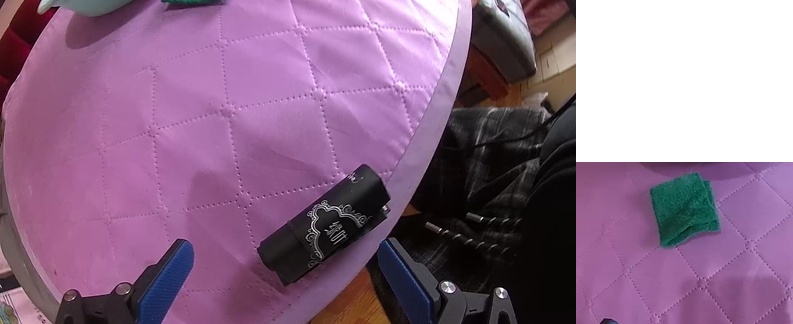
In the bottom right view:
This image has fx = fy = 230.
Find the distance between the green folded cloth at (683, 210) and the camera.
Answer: 9 in
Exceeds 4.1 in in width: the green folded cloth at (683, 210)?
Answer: no
